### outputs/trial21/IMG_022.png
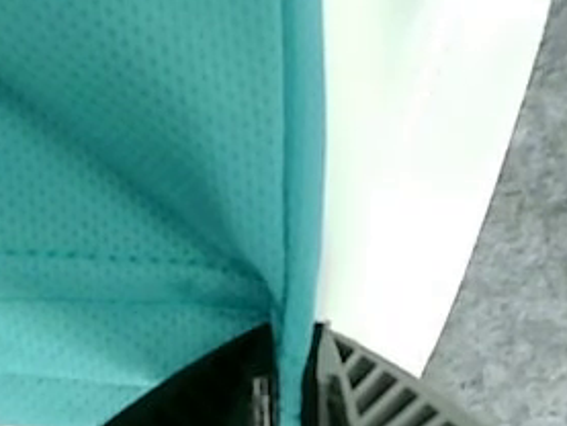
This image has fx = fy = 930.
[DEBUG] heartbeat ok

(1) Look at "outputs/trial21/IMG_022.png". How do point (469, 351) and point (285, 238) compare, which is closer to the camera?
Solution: point (285, 238)
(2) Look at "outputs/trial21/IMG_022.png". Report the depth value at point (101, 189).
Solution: around 136 millimetres
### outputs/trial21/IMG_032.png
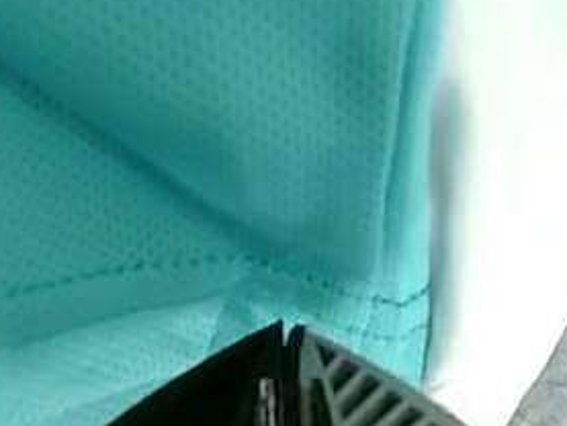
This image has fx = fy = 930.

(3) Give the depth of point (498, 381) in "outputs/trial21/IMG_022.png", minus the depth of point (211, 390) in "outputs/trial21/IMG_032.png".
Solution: 55 millimetres
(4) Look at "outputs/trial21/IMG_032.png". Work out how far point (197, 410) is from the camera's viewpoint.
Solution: around 110 millimetres
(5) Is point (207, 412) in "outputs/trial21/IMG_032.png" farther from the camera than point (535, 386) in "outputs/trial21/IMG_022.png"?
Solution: nope
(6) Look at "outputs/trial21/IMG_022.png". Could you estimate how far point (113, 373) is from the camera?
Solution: around 144 millimetres
